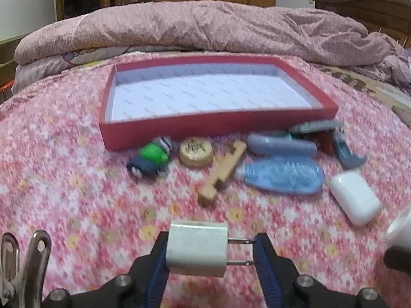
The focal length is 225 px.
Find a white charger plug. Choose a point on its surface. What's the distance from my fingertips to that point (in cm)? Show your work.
Where the fingertips would meet: pixel (210, 238), depth: about 13.1 cm
White charger plug: pixel (197, 248), depth: about 9.9 cm
Ahead = object depth - fingertip depth = 9.9 - 13.1 = -3.2 cm
Right of the fingertips: about -0.6 cm
Down from the fingertips: about -0.4 cm
Total distance = sqrt(ahead^2 + right^2 + down^2) = sqrt((-3.2)^2 + (-0.6)^2 + (-0.4)^2) = 3.3 cm
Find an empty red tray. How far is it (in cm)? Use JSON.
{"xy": [221, 124], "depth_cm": 21.7}
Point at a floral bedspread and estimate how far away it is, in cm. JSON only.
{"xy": [74, 193], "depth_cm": 17.0}
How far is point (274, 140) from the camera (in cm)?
20.4
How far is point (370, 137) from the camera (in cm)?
26.6
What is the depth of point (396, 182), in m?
0.211
